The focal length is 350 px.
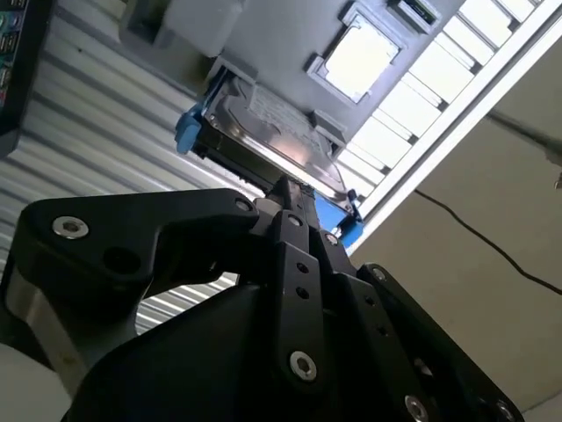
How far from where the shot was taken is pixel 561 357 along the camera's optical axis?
68.05 inches

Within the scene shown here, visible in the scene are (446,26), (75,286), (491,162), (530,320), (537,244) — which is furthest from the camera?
(530,320)

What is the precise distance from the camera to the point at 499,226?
4.161 feet

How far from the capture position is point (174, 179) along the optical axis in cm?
35.8

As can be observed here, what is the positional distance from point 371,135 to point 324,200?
172 mm

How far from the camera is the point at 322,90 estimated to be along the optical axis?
0.302m

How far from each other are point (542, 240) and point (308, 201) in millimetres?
1512

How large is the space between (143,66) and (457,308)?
1.641m

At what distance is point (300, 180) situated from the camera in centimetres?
18.4

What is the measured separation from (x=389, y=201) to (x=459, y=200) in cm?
96.6

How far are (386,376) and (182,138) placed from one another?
136mm

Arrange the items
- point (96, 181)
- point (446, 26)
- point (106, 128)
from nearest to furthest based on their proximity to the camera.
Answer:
point (446, 26), point (106, 128), point (96, 181)

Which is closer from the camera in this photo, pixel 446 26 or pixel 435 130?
pixel 446 26

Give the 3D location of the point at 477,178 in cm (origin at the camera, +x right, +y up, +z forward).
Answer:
(65.9, 10.4, 115.0)

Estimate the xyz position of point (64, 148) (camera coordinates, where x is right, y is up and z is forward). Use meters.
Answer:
(-0.210, 0.060, 0.337)

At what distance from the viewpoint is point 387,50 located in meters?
0.275

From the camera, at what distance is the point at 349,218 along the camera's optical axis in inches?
7.84

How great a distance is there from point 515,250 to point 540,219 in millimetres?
149

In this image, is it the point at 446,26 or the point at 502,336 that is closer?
the point at 446,26

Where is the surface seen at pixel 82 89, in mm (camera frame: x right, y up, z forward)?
(-176, 107, 308)

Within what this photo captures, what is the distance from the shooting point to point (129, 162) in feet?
1.136

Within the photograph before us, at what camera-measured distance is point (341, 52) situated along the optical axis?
27.7 centimetres
